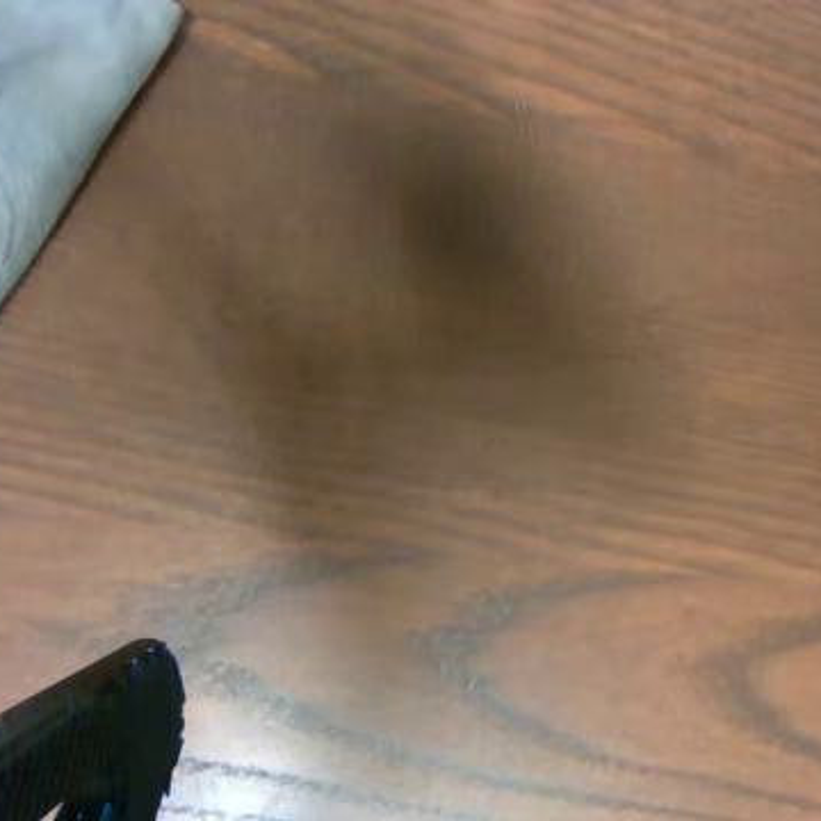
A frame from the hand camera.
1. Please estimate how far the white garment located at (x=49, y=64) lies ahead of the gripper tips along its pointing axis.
Roughly 20.2 cm.
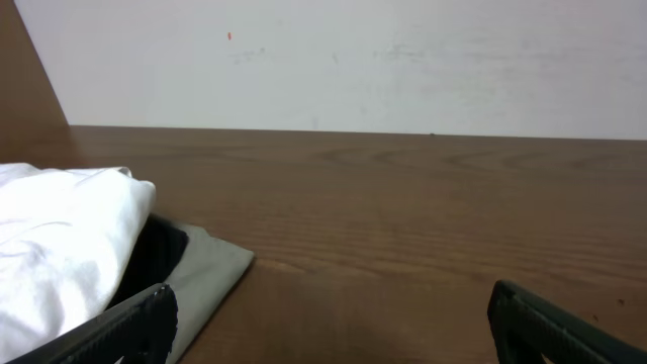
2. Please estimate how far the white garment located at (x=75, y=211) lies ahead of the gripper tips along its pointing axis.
Roughly 12.5 cm.
